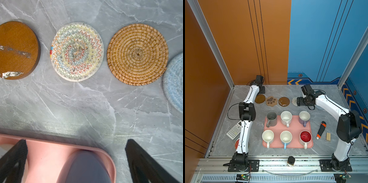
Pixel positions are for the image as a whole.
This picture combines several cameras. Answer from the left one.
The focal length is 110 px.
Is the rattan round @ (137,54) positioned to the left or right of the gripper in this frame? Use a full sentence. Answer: To line up with the rattan round @ (137,54), the gripper must shift right.
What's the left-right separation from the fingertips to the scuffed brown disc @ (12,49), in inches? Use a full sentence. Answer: The side offset from the fingertips to the scuffed brown disc @ (12,49) works out to 5.0 inches left.
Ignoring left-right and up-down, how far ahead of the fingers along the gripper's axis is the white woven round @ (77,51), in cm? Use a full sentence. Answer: In the pointing direction, the distance still to close between the jaws and the white woven round @ (77,51) is 15.1 centimeters.
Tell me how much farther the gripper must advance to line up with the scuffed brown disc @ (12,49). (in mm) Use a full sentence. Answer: Measured along the approach axis, the fingertips are short of the scuffed brown disc @ (12,49) by 162 millimeters.
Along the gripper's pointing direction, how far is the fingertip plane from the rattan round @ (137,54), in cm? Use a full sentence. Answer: Only counting the approach direction, the rattan round @ (137,54) is forward of the fingertip plane by 14.0 centimeters.
